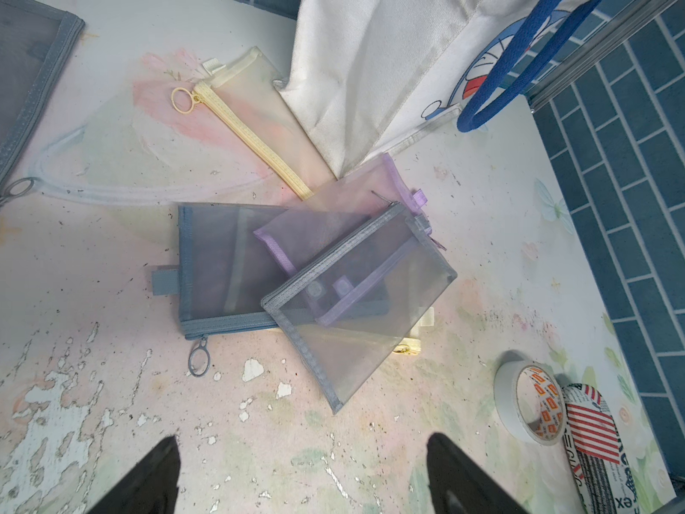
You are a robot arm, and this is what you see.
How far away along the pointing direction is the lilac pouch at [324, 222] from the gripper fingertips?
Approx. 26.1 cm.
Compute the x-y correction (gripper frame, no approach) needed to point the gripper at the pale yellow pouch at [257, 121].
Left: 5.6 cm, up: 8.6 cm.
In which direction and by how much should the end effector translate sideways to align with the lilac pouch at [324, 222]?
Right: 2.4 cm.
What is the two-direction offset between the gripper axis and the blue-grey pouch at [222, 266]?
Left: 8.0 cm, down: 3.4 cm.
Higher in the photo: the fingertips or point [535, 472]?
The fingertips.
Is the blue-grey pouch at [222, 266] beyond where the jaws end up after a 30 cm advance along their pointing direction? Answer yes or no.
No.
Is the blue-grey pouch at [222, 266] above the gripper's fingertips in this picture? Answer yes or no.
Yes.
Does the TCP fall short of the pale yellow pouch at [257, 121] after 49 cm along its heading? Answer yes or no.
No.
